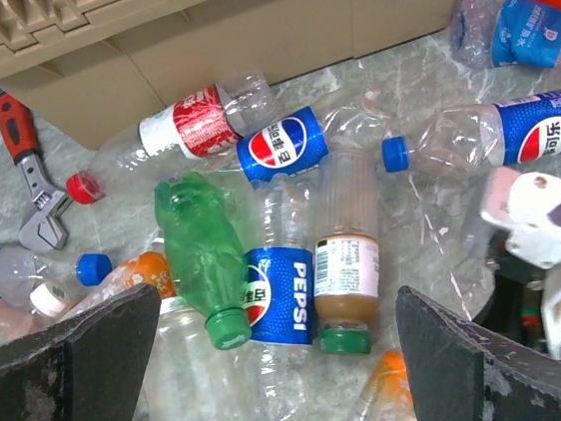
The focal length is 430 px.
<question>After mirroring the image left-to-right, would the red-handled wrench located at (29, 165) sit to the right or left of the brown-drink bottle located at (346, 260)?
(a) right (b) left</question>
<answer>a</answer>
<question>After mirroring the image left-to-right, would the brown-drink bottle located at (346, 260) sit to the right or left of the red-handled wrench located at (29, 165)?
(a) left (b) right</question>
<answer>a</answer>
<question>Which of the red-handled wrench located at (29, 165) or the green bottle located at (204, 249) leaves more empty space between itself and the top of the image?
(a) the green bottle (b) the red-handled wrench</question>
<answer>a</answer>
